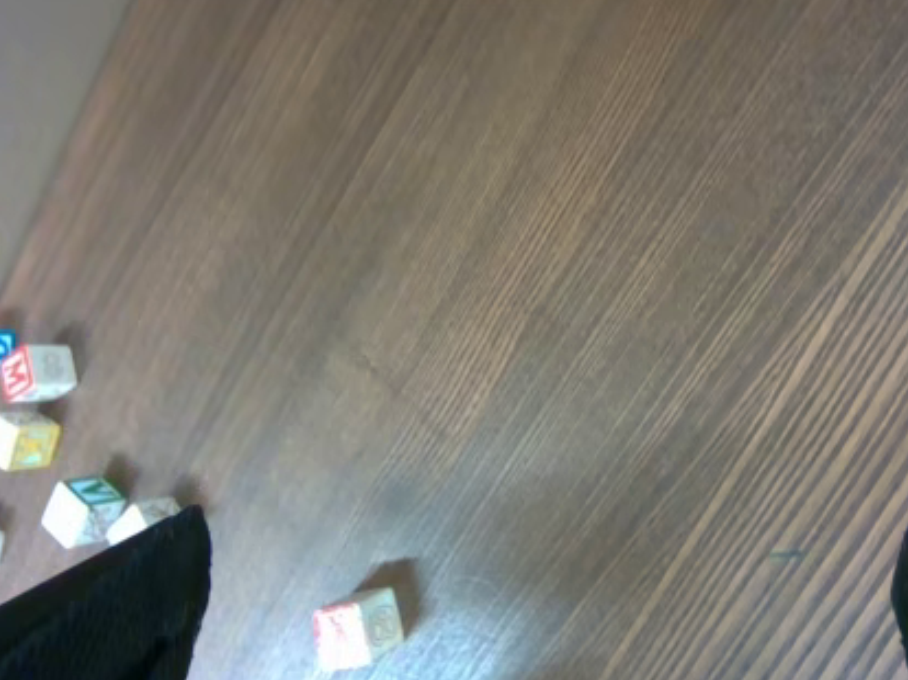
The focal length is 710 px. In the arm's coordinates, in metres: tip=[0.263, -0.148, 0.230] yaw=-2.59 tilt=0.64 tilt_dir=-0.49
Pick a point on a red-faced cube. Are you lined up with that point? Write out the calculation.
Red-faced cube: pixel (356, 624)
Going straight down, the gripper lands at: (743, 428)
Error right in the picture ≈ -0.185 m
Error up in the picture ≈ -0.100 m
Picture right, in the arm's axes = (cos(yaw), sin(yaw)) = (cos(-2.59), sin(-2.59)) = (-0.852, -0.524)
Picture up, in the arm's axes = (-sin(yaw), cos(yaw)) = (0.524, -0.852)
Move = error right × picture right + error up × picture up = -0.185 × (-0.852, -0.524) + (-0.100) × (0.524, -0.852) = (0.105, 0.182) m
Goal = tip + move = (0.263, -0.148) + (0.105, 0.182) = (0.368, 0.034) m
Distance to move = √(0.105² + 0.182²) = 0.210 m
Lined up (within 0.02 m)? 0.210 ≥ 0.02, so no
